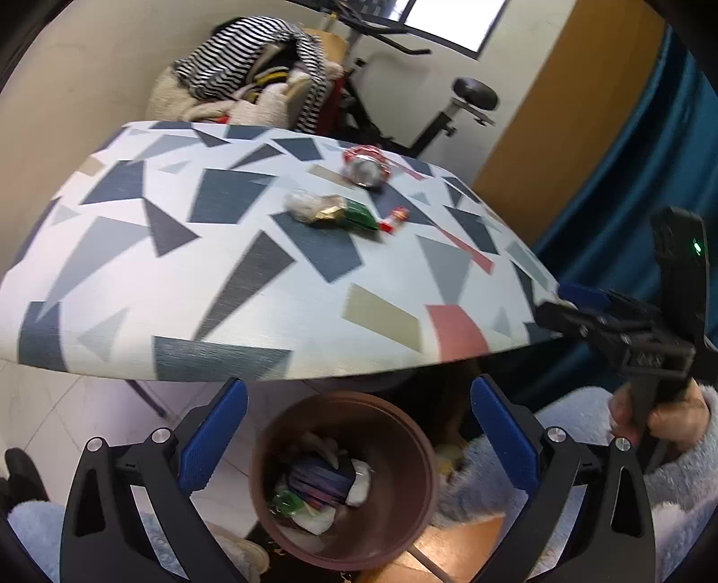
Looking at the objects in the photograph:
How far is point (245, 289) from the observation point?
0.24 m

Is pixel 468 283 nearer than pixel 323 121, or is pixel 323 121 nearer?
pixel 468 283

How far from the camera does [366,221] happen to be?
34.5cm

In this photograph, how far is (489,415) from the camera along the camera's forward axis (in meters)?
0.09

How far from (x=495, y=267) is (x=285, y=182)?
0.38m

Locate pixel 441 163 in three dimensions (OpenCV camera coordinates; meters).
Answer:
(0.436, -0.692, 1.257)

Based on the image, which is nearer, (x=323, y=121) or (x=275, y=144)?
(x=275, y=144)

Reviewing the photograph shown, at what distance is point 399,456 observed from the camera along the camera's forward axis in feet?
1.32

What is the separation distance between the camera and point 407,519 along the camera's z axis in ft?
1.03

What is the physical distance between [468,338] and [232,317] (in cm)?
25.4

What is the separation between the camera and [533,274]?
0.49 metres

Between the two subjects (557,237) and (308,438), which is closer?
(308,438)

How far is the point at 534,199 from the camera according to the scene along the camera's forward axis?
689mm

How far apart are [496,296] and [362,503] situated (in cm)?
45.7

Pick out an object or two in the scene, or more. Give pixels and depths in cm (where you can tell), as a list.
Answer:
- blue curtain (628, 189)
- blue carton (319, 480): 42.2 cm
- brown bin (404, 507): 35.3 cm

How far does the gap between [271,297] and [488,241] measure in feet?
1.45

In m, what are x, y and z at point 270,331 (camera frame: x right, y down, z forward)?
(-0.073, 0.028, 0.224)

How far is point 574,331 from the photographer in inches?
5.25
